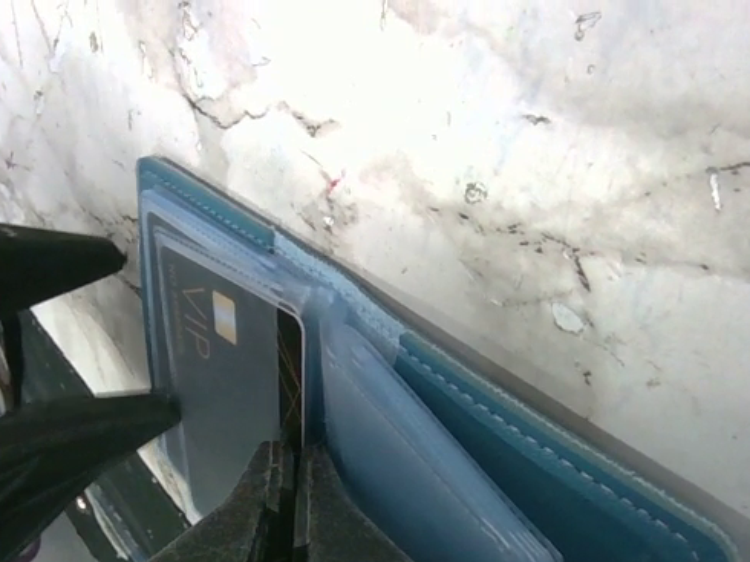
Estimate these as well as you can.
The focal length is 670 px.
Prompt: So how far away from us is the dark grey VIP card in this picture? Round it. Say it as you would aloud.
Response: sixteen centimetres

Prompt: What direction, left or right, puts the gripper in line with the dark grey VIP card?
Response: left

